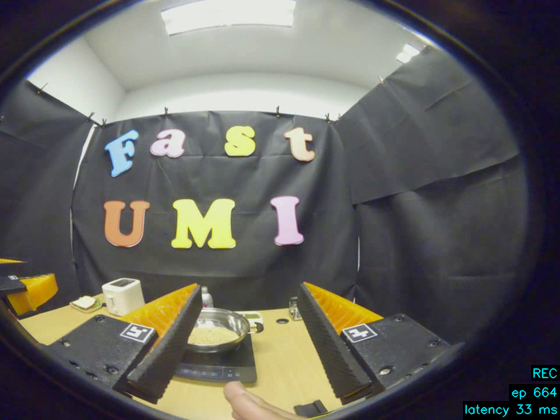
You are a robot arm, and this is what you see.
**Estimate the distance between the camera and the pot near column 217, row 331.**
48.6 centimetres.

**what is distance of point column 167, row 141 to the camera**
103.2 centimetres.

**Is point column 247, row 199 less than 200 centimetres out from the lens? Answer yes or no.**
Yes.

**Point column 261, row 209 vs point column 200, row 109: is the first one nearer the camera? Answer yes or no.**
Yes.

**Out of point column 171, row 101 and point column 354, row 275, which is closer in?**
Point column 354, row 275.

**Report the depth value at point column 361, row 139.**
107.2 centimetres.

